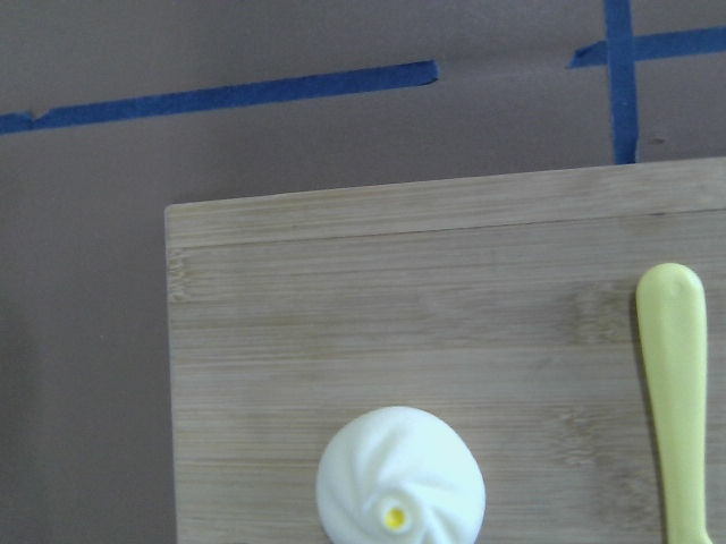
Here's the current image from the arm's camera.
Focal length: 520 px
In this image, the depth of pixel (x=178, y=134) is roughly 23.9 cm.
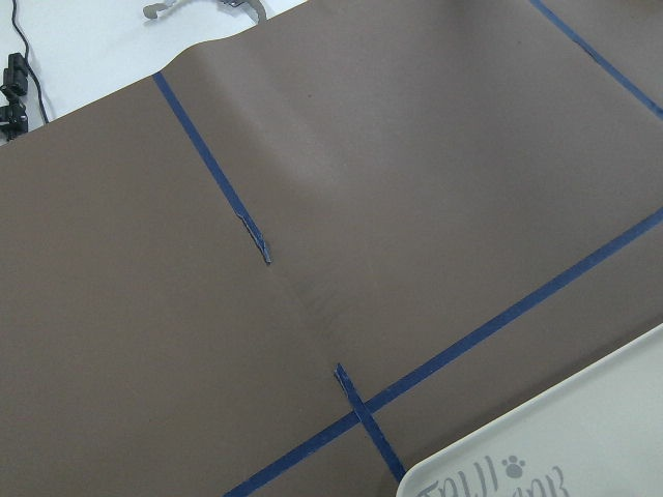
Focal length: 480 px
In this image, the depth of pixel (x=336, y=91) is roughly 49.4 cm.
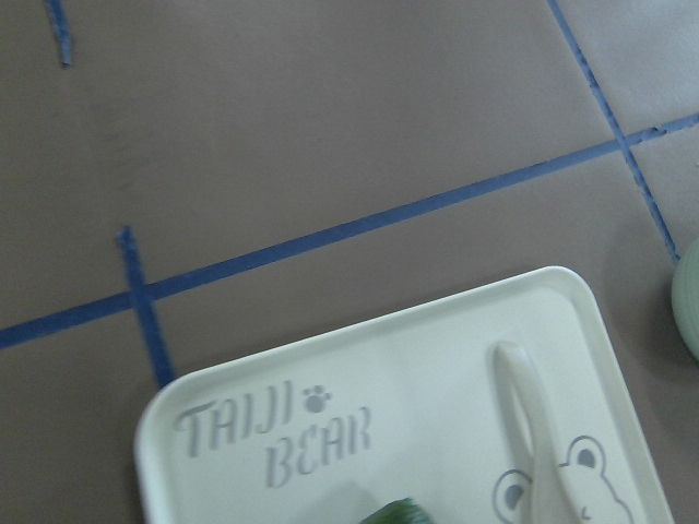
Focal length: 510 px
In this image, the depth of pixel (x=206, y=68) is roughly 33.1 cm.
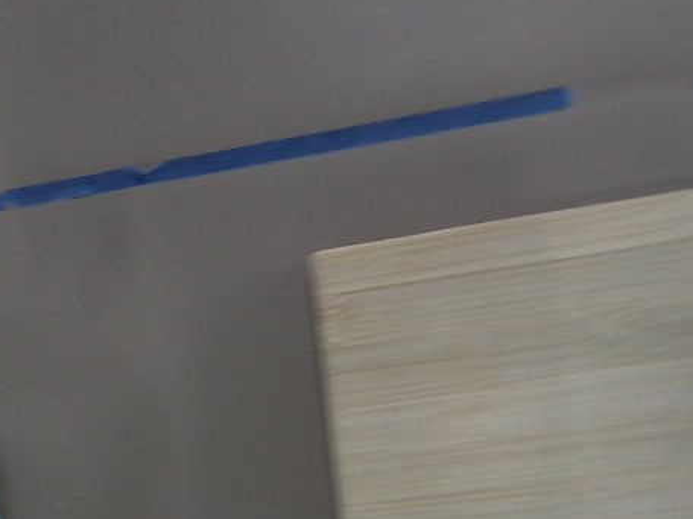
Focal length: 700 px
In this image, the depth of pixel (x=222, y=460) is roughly 32.2 cm.
